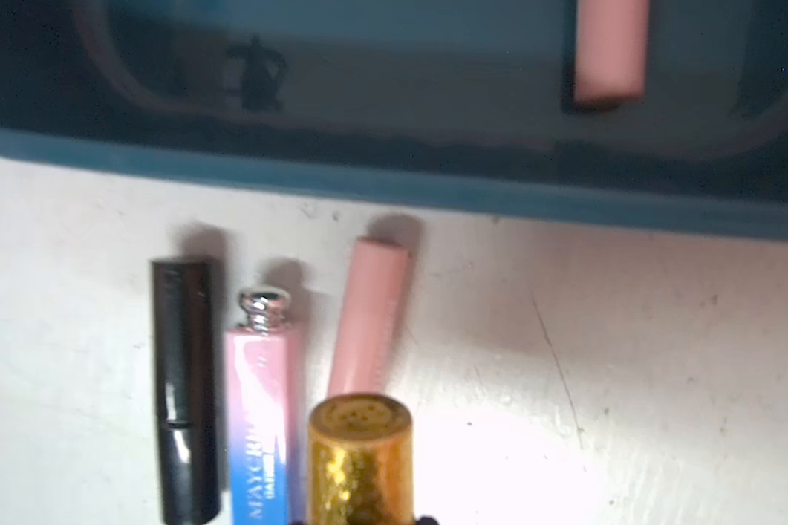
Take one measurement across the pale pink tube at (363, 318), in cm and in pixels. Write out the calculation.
Real size: about 1.9 cm
Edges: (340, 315), (400, 325)
Apparent size = sqrt((400 - 340)^2 + (325 - 315)^2) = 61 px
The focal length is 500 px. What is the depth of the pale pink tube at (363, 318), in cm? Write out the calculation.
Depth = focal length * real size / apparent size = 500 * 1.9 / 61 = 15.6 cm
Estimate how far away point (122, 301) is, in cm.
17.7
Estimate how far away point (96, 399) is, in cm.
18.3
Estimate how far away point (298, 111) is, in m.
0.157
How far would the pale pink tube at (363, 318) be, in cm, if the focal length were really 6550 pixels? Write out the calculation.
Depth = focal length * real size / apparent size = 6550 * 1.9 / 61 = 204.0 cm
